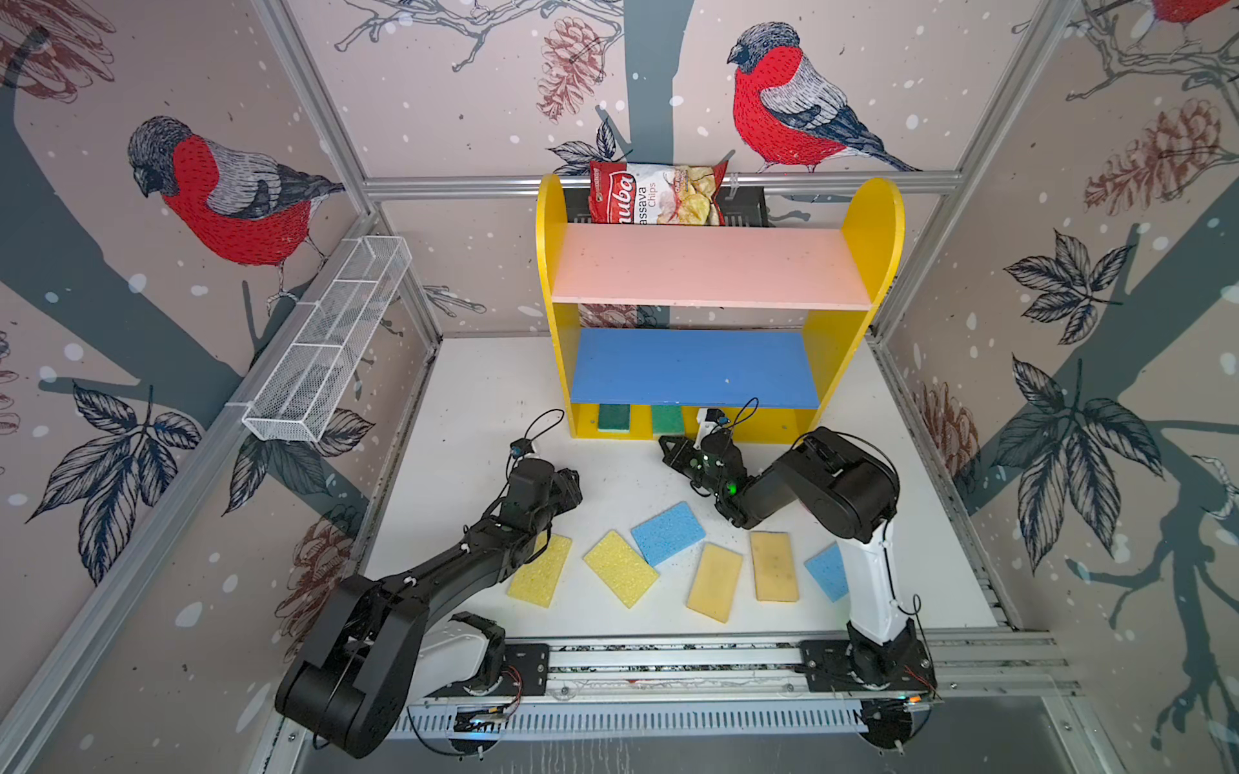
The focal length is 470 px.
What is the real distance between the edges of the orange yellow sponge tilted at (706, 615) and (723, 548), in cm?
11.6
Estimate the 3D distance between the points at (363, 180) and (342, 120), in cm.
10.6
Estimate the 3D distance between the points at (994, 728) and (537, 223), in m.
1.01
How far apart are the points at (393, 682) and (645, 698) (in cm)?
44.9
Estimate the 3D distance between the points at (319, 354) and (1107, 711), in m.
1.35
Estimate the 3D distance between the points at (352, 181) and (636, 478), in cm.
81.1
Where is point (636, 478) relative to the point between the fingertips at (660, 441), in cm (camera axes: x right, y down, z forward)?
-5.1, 7.1, -3.4
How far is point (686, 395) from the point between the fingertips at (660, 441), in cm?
14.2
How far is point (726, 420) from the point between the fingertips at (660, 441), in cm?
15.7
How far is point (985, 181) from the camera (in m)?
0.91
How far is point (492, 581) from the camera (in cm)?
60.5
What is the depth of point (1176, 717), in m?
0.60
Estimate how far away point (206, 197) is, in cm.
63.4
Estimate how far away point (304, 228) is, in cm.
81.6
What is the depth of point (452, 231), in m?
1.05
